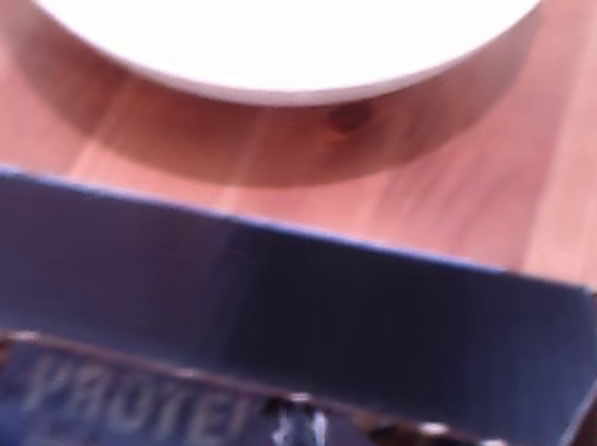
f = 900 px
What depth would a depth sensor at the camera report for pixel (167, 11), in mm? 302
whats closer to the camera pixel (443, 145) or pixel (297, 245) pixel (297, 245)
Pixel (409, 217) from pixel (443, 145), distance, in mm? 30
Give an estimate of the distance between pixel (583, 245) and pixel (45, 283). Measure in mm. 179
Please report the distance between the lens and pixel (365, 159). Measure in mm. 283
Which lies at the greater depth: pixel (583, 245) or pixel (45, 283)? pixel (583, 245)
